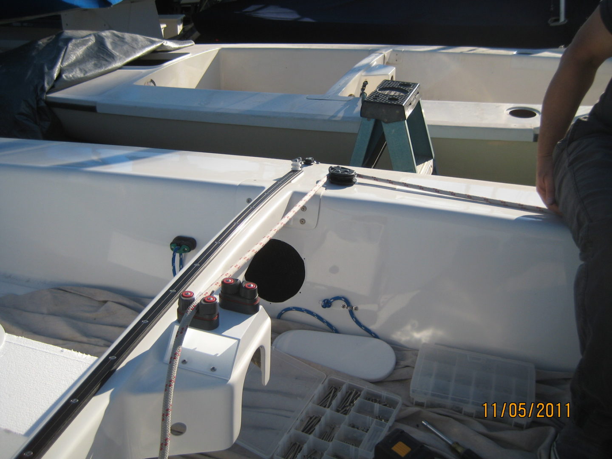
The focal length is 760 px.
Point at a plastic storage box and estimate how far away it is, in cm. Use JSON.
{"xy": [474, 383], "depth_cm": 189.9}
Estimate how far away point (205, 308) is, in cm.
137.9
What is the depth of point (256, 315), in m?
1.433
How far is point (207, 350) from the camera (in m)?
1.366
